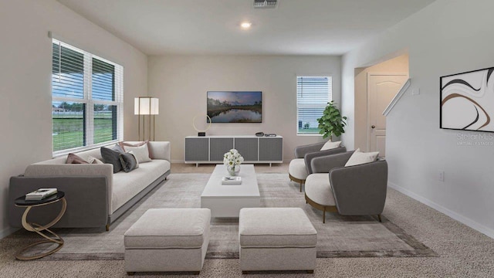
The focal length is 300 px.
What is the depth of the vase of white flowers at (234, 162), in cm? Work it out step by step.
Opposite edges: (234, 148), (234, 176)
Real span ≈ 38.5 cm
Span in pixels = 176 − 148 = 28 px
Distance = focal length × real span / span in pixels = 300 × 38.5 / 28 = 412.5 cm
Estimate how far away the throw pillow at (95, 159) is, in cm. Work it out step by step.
Opposite edges: (87, 162), (104, 163)
Real span ≈ 20.9 cm
Span in pixels = √((104 − 87)² + (163 − 162)²) = 17 px
Distance = focal length × real span / span in pixels = 300 × 20.9 / 17 = 368.8 cm
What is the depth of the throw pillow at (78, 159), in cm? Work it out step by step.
Opposite edges: (65, 162), (88, 162)
Real span ≈ 26.4 cm
Span in pixels = 88 − 65 = 23 px
Distance = focal length × real span / span in pixels = 300 × 26.4 / 23 = 344.3 cm
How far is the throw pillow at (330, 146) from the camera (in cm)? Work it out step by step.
Opposite edges: (320, 150), (341, 141)
Real span ≈ 38.3 cm
Span in pixels = √((341 − 320)² + (150 − 141)²) = 23 px
Distance = focal length × real span / span in pixels = 300 × 38.3 / 23 = 499.6 cm
